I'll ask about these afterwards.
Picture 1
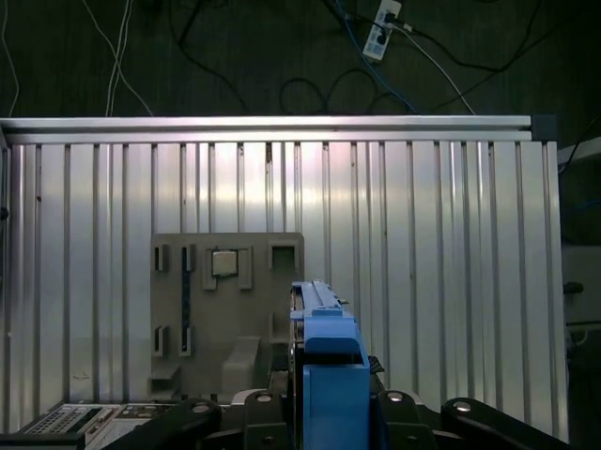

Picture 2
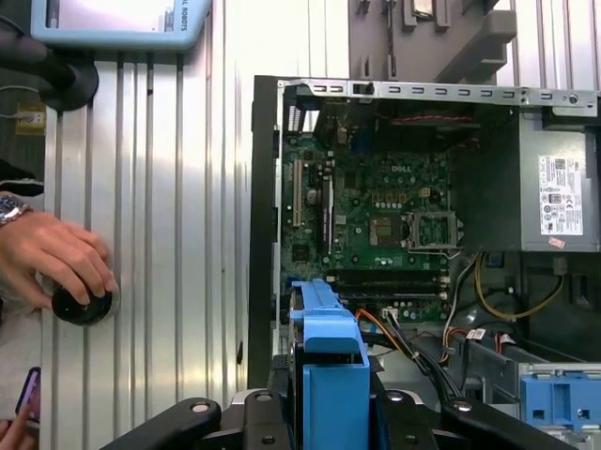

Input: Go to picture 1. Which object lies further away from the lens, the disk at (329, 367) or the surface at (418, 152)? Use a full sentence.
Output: Between the surface at (418, 152) and the disk at (329, 367), the one that lies farther from the camera is the surface at (418, 152).
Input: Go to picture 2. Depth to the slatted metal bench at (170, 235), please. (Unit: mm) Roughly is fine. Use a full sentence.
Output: Relative to the camera, the slatted metal bench at (170, 235) sits at a depth of 498 millimetres.
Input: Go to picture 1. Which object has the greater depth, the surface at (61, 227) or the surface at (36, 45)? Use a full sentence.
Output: Measured from the camera, the farther of the surface at (61, 227) and the surface at (36, 45) is the surface at (36, 45).
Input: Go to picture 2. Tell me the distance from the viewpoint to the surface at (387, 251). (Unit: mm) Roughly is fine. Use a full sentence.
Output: Seen from the camera, the surface at (387, 251) lies at a depth of 491 millimetres.
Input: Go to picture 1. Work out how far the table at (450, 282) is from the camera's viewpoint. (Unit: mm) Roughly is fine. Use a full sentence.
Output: Measured from the camera, the table at (450, 282) is 525 millimetres away.
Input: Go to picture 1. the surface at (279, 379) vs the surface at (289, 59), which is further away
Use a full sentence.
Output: Checking the surface at (279, 379) against the surface at (289, 59), the farther from the camera turns out to be the surface at (289, 59).
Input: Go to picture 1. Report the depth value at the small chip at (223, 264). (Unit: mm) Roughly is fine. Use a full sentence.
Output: The small chip at (223, 264) has a depth from the camera of 499 millimetres.
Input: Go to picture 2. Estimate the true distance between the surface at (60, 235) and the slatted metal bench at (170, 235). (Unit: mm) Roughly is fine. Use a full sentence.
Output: The straight-line distance between the surface at (60, 235) and the slatted metal bench at (170, 235) is 126 millimetres.
